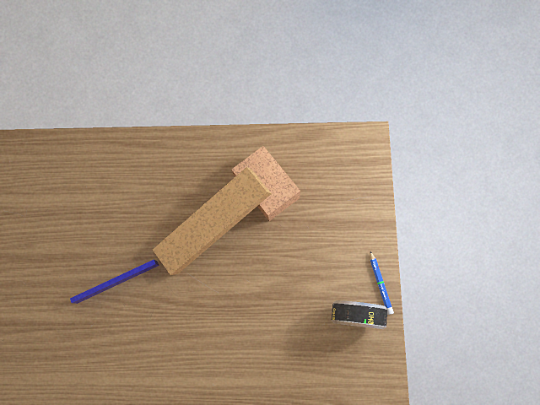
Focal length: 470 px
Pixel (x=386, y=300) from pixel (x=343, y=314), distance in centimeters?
10.5
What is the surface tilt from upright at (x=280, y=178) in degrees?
90
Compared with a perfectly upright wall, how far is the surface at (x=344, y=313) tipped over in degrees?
51
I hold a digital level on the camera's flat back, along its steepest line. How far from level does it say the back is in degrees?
14
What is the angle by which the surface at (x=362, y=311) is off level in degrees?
2
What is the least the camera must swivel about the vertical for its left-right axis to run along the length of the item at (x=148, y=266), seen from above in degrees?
25
